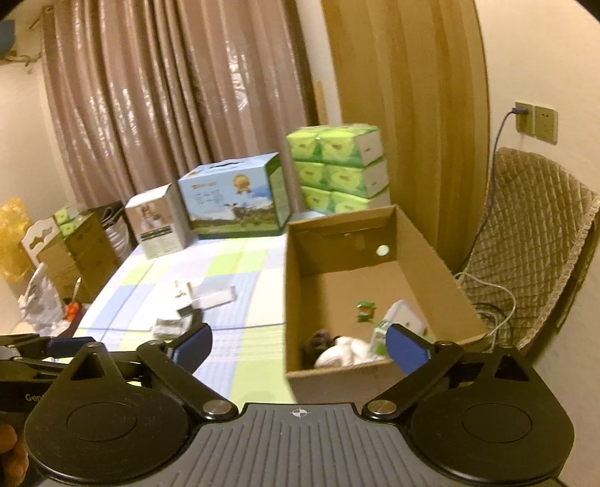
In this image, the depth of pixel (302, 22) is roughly 111.5 cm.
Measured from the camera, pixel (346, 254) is 55.9 cm away.
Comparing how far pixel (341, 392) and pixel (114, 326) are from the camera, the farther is pixel (114, 326).
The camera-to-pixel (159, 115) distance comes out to 136.1 cm.
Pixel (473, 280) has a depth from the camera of 81.3 cm.
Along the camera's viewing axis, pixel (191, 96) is 131.4 cm out.
